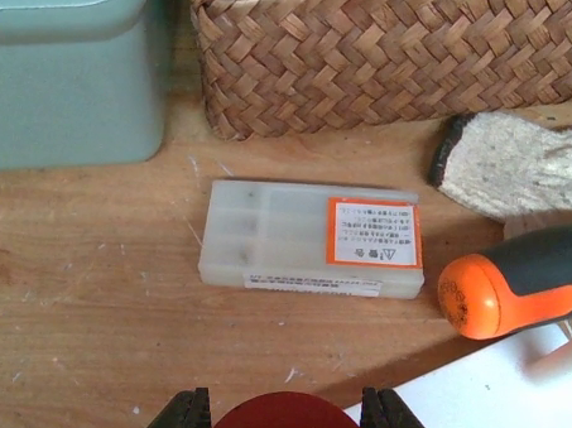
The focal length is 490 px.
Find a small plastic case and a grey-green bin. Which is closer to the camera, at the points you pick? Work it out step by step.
Small plastic case: pixel (311, 239), depth ≈ 21.8 cm
Grey-green bin: pixel (10, 46), depth ≈ 17.1 cm
Compare the depths: 17.1 < 21.8
Closer: grey-green bin
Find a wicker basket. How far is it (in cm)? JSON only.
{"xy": [427, 46], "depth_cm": 22.1}
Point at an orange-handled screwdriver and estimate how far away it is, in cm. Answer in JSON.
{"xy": [553, 285], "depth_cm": 18.4}
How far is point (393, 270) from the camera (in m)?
0.211
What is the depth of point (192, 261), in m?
0.231
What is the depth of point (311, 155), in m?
0.263
